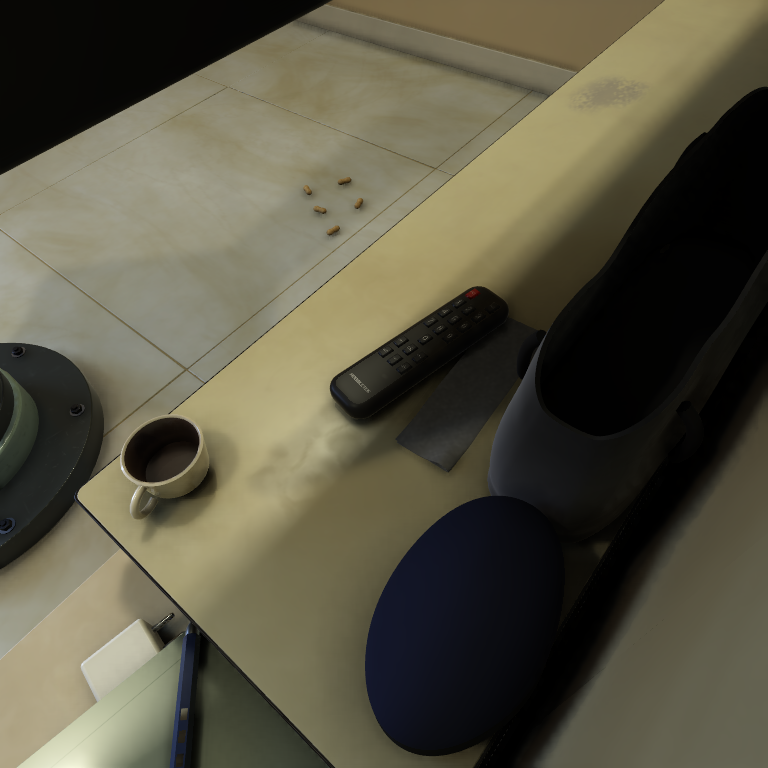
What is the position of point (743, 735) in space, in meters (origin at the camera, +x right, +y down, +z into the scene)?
(0.046, 0.045, 0.073)

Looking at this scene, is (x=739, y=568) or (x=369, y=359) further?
(x=369, y=359)

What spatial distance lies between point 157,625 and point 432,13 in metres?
1.820

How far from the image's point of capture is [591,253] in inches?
21.76

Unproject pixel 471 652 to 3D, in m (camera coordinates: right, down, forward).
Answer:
(0.041, 0.125, 0.265)

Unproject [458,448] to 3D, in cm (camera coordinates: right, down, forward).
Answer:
(5.6, 4.9, 43.1)

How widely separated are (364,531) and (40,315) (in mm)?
1113

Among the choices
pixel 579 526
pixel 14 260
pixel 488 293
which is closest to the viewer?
pixel 579 526

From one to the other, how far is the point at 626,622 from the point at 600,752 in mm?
117

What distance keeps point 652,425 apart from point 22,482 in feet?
3.173

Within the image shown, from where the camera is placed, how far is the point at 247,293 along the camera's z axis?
121.1cm

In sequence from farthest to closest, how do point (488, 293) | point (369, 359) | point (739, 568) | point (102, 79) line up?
point (488, 293)
point (369, 359)
point (102, 79)
point (739, 568)

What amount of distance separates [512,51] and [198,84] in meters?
0.969

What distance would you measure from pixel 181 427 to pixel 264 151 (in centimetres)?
129.9

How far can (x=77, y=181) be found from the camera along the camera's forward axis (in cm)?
151.4

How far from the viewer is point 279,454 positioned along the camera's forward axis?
0.441 metres

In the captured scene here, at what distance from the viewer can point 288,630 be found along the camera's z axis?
14.27 inches

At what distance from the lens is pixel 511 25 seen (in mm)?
1562

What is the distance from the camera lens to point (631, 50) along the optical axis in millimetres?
794

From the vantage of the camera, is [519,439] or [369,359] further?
[369,359]

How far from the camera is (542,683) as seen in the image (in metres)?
0.621

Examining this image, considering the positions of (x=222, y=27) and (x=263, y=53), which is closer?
(x=222, y=27)

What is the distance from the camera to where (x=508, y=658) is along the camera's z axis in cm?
26.9
